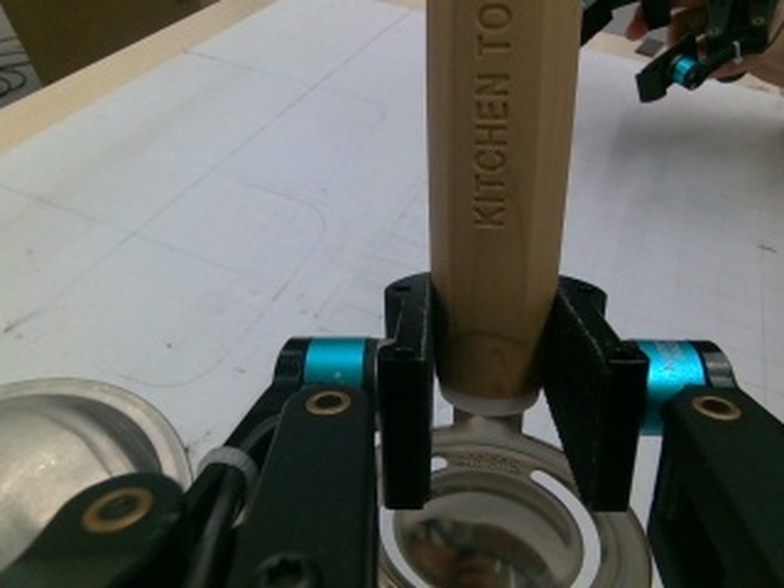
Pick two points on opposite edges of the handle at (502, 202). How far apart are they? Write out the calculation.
Physical size: about 2.2 cm
Edges: (429, 202), (564, 202)
Size in pixels = 564 - 429 = 135 px
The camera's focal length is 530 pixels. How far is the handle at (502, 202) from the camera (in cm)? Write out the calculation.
Depth = focal length * physical size / size in pixels = 530 * 2.2 / 135 = 8.6 cm
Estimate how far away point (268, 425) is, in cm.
7.2
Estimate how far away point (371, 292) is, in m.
0.287
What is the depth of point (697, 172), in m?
0.392
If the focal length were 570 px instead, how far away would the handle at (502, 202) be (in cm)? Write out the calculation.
Depth = focal length * physical size / size in pixels = 570 * 2.2 / 135 = 9.3 cm
